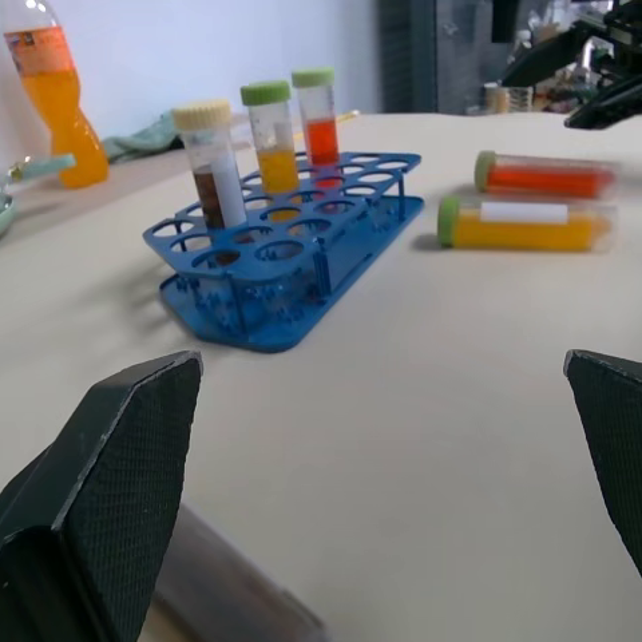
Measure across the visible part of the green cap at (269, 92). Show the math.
Real size ≈ 3.3 cm
Endpoints: (241, 95), (289, 90)
Size in pixels = √((289 − 241)² + (95 − 90)²) = 48 px
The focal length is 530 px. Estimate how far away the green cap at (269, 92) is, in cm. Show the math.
Distance from the camera = focal length × real size ÷ size in pixels = 530 × 3.3 ÷ 48 = 36.4 cm
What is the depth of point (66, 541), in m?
0.056
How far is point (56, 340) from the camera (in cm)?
32.8
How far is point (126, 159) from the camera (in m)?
0.764
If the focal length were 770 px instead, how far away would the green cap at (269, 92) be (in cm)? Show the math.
Distance from the camera = focal length × real size ÷ size in pixels = 770 × 3.3 ÷ 48 = 52.9 cm
